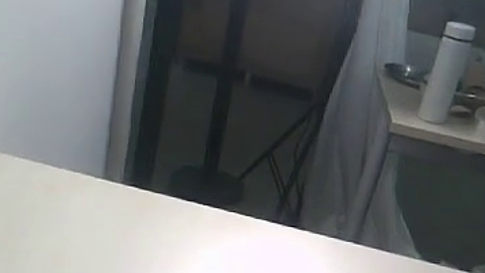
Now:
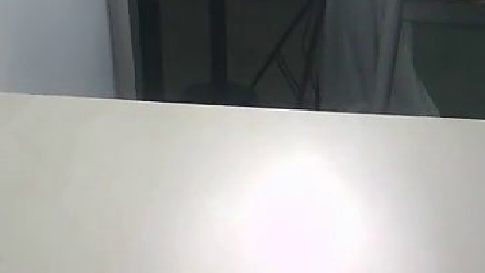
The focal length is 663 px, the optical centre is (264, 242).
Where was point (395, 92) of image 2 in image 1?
[371, 212]
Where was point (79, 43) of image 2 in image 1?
[79, 115]
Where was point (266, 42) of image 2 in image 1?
[263, 140]
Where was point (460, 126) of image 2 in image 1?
[413, 266]
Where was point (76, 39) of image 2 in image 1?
[77, 111]
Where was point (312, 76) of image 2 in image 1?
[299, 180]
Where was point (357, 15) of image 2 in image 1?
[349, 135]
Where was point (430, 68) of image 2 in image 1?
[409, 196]
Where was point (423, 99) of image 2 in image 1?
[398, 222]
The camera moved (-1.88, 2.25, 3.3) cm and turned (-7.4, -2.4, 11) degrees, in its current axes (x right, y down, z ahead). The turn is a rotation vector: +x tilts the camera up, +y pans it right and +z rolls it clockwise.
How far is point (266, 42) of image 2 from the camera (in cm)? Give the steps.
In image 1: (263, 140)
Lens distortion: small
With the camera's turn undone = (263, 140) rotated by (7.4, 2.4, -11) degrees = (263, 50)
Disparity in y = 50 − 42 = 8 px, too small to triangulate
Estimated depth ≈ 301.5 cm
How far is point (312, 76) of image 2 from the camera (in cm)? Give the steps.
In image 1: (299, 180)
Lens distortion: small
With the camera's turn undone = (299, 180) rotated by (7.4, 2.4, -11) degrees = (307, 84)
Disparity in y = 84 − 76 = 8 px, too small to triangulate
Estimated depth ≈ 239.3 cm
